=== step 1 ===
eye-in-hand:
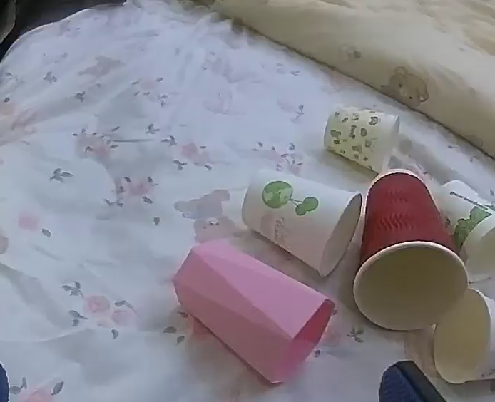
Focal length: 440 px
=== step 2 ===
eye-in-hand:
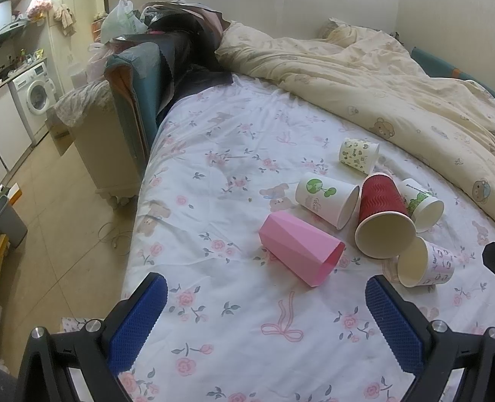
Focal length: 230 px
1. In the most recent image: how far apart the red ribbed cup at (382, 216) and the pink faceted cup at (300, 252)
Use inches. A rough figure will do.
5
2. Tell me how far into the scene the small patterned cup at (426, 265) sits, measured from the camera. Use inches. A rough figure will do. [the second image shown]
9
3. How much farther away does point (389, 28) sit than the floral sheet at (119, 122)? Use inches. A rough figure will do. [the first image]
5
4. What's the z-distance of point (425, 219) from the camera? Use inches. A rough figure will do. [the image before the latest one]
12
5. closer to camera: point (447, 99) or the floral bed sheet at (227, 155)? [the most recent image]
floral bed sheet at (227, 155)
